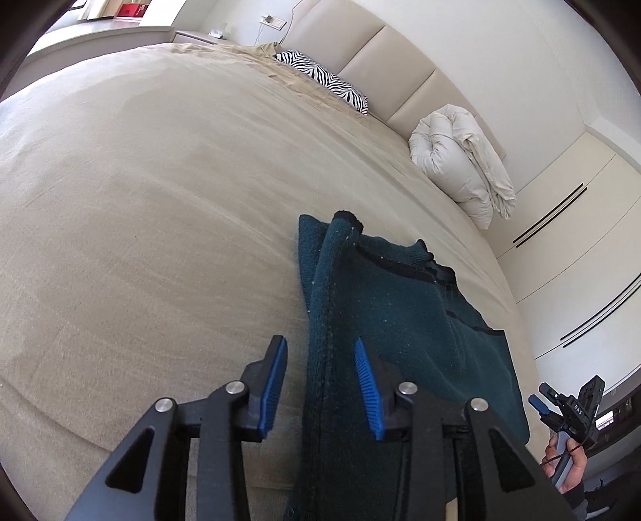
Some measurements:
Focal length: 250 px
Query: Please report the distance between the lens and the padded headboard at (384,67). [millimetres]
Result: 1107 mm
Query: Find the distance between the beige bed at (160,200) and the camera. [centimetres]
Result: 13.2 cm
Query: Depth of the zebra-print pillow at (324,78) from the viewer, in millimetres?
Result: 993 mm
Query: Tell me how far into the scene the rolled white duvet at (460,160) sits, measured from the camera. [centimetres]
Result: 98.3 cm
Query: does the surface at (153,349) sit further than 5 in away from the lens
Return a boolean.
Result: False
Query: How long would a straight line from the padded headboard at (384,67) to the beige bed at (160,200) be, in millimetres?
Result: 1682 mm
